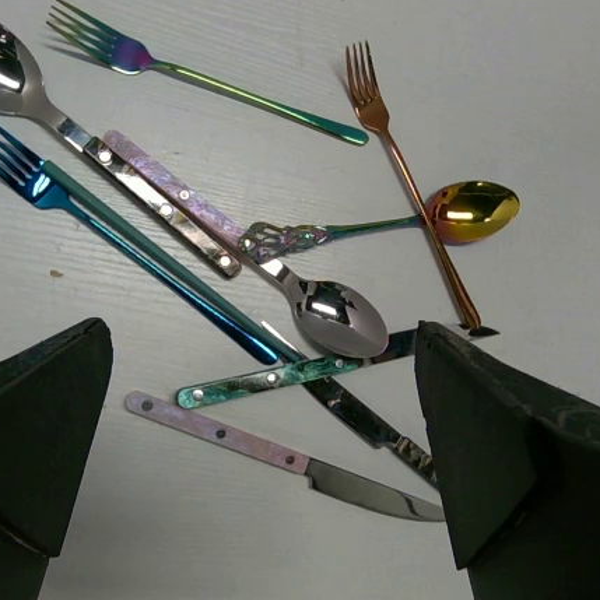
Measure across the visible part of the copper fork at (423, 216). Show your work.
Physical size ≈ 22.0 cm
Edge pixels: (348, 48), (475, 333)
Size in the image = √((475 − 348)² + (333 − 48)²) = 312 px
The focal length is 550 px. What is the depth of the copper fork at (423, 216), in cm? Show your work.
Depth = focal length × physical size ÷ size in the image = 550 × 22.0 ÷ 312 = 38.8 cm
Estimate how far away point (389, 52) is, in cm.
39.6
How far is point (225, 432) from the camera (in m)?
0.32
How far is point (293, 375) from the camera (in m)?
0.34
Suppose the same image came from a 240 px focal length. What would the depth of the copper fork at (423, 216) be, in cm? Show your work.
Depth = focal length × physical size ÷ size in the image = 240 × 22.0 ÷ 312 = 16.9 cm
